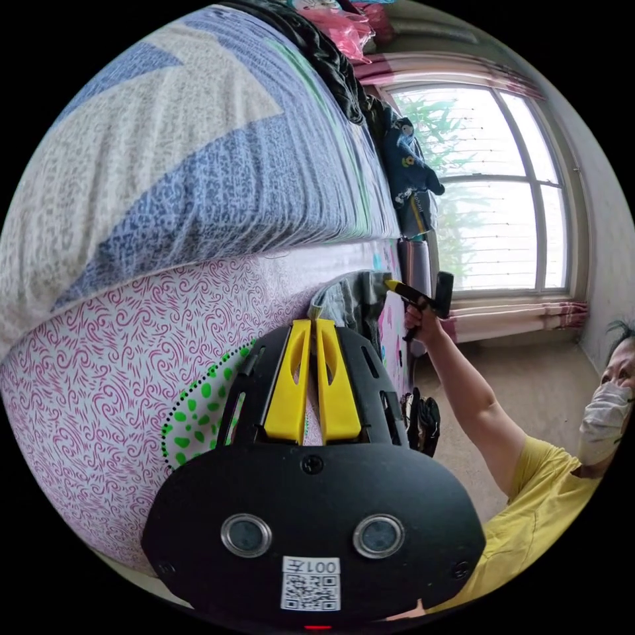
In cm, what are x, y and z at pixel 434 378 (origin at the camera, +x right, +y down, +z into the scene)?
(108.9, 52.2, 155.0)

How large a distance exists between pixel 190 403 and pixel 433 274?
2.051 metres

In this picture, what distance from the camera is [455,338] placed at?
4.828 ft

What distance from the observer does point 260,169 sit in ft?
0.241

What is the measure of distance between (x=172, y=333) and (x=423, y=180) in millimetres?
1103

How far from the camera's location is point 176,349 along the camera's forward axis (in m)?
0.091

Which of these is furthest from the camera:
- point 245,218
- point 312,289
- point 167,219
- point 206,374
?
point 312,289

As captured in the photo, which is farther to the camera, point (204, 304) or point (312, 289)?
point (312, 289)

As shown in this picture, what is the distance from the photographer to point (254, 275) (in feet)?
0.480

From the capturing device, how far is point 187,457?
0.084 metres

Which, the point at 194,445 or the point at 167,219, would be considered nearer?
the point at 167,219

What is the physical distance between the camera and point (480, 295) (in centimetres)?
148.7

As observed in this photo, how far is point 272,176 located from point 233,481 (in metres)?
0.133

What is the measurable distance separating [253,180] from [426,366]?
2055mm

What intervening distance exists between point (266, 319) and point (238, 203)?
102mm

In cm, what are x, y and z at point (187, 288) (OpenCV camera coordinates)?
(-8.3, -2.2, 9.8)

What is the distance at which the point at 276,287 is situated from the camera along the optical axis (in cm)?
16.9

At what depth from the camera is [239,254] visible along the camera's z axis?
4.25 inches

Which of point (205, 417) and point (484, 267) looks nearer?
point (205, 417)

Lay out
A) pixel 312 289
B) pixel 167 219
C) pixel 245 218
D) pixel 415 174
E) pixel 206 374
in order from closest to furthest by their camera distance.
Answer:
pixel 167 219 < pixel 245 218 < pixel 206 374 < pixel 312 289 < pixel 415 174

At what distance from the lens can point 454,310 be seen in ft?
4.879

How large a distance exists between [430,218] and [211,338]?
1.234 m

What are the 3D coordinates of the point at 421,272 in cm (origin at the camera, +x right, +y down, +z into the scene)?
(74.3, -37.7, 122.4)
